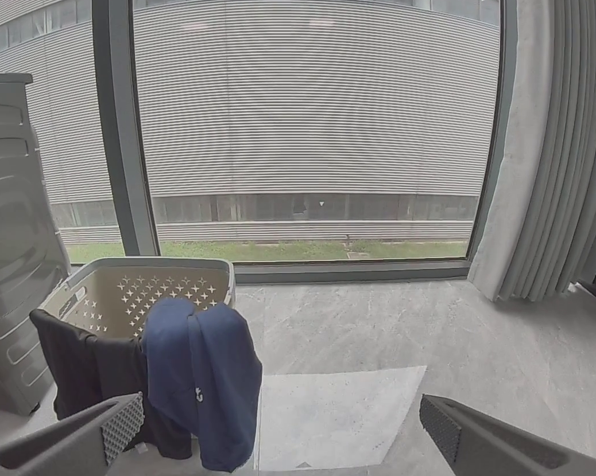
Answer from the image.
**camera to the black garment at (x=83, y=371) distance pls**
43.3 centimetres

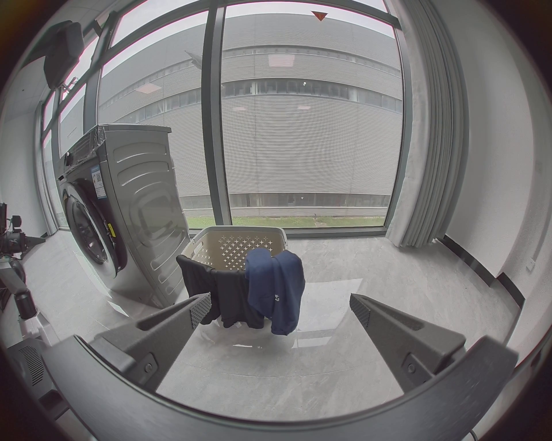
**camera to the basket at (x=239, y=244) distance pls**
69.5 centimetres

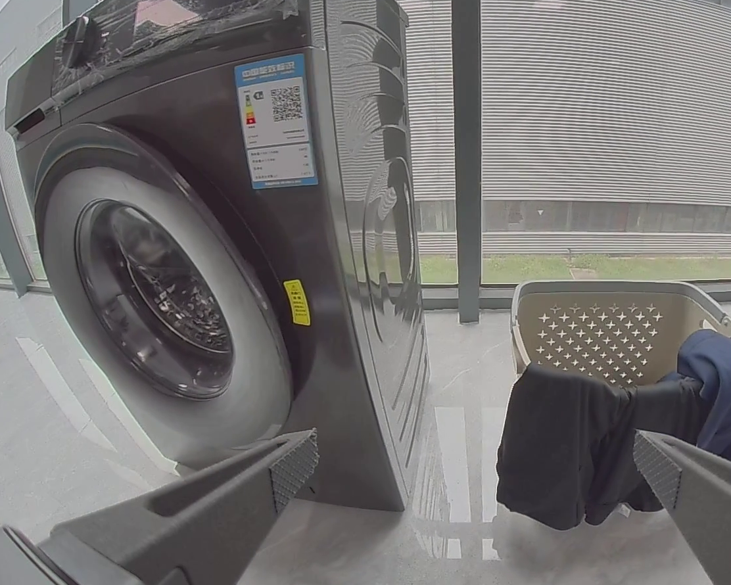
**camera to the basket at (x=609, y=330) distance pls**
56.0 centimetres

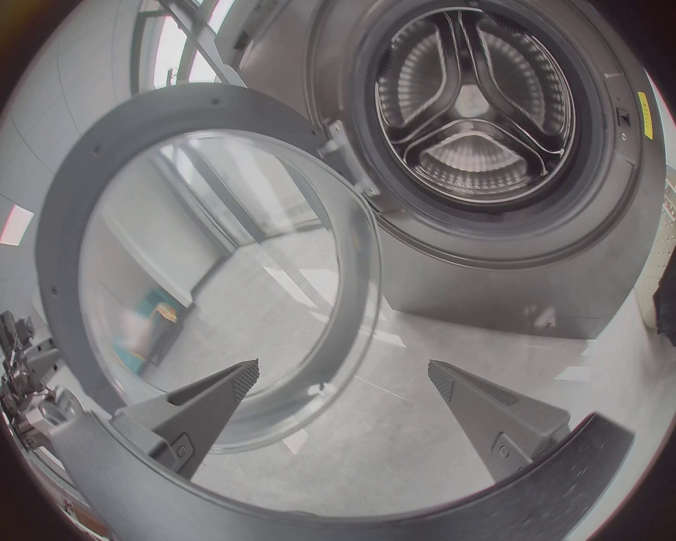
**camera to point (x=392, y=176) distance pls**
25.4 centimetres

